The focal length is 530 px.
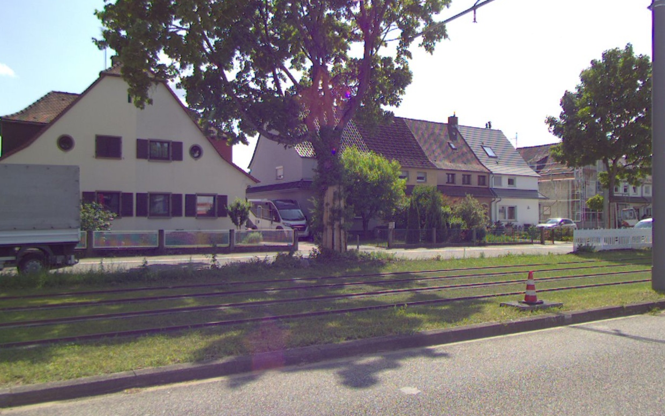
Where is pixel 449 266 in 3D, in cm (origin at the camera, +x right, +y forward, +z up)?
(352, 1606, -171)

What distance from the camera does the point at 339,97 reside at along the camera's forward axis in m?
21.0

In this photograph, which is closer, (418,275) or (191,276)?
(191,276)

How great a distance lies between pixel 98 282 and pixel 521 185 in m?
45.1

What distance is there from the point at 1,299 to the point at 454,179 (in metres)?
40.1

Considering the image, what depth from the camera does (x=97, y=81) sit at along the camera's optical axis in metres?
26.5

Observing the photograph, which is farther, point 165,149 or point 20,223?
point 165,149

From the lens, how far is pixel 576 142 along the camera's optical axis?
26038mm

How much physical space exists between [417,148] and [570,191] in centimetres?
1938

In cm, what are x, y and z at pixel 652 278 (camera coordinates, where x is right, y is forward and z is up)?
(660, 1108, -140)

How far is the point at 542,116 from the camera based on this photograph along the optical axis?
2811 cm

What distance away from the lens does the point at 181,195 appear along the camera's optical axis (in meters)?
28.8

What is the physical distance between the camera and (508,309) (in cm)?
826

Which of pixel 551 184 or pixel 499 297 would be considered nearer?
pixel 499 297

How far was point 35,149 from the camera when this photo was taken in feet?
82.0

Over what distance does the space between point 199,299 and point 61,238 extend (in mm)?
5646

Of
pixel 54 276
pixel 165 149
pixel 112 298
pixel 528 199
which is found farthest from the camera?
pixel 528 199

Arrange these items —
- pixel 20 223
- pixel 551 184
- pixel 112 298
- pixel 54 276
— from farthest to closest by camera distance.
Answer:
pixel 551 184 → pixel 20 223 → pixel 54 276 → pixel 112 298

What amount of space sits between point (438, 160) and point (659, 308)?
3632cm

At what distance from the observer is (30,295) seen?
9.93 m

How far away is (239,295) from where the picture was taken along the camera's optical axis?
993 centimetres

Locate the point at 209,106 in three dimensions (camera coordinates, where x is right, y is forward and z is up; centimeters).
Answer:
(-404, 1725, 321)

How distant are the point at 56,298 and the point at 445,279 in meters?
8.47
